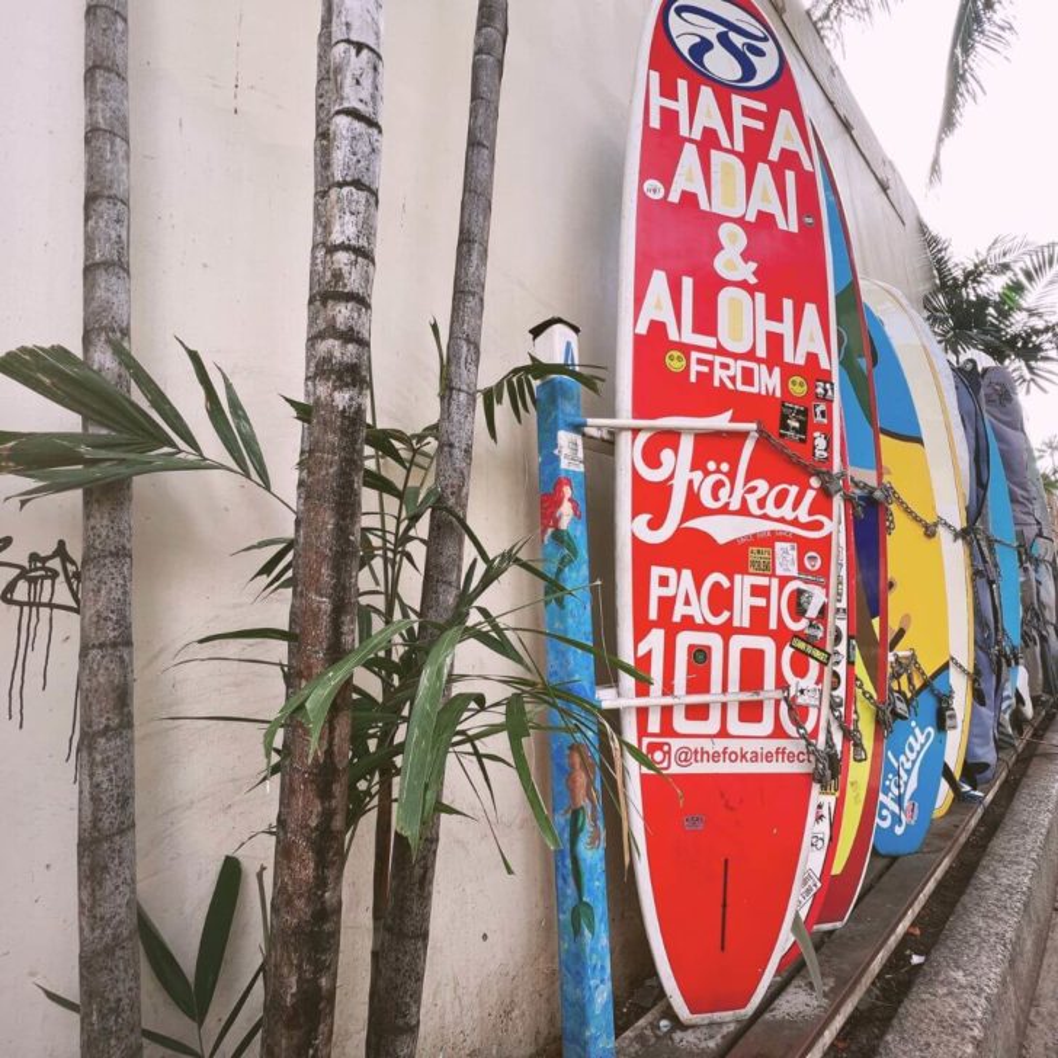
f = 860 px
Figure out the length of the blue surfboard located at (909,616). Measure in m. About 2.44 m
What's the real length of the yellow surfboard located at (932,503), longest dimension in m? About 2.48 m
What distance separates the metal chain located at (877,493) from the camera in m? About 3.34 m
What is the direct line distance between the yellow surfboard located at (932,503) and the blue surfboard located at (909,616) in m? About 0.58 m
